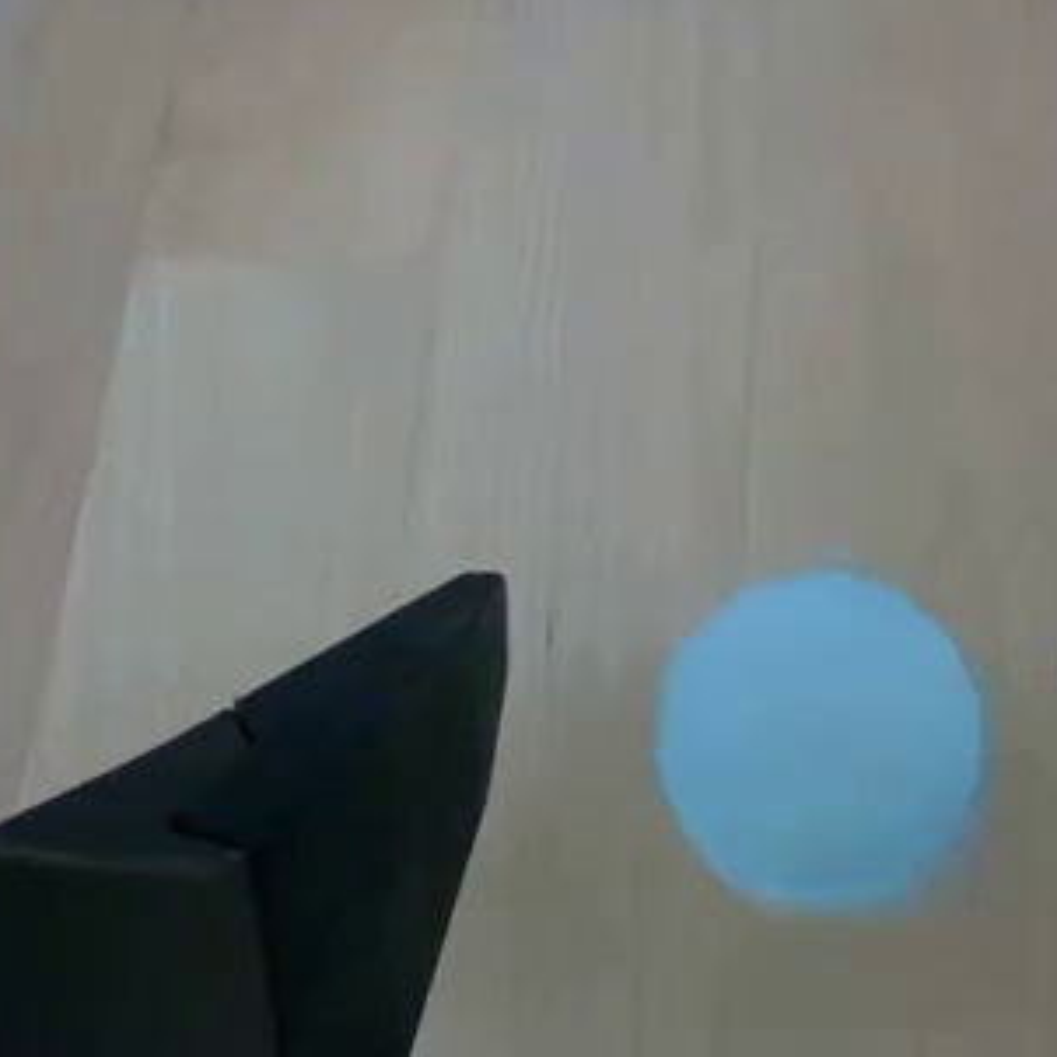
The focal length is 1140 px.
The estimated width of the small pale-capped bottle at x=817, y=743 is 2.6 centimetres.
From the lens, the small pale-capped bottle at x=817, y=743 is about 8.9 centimetres away.
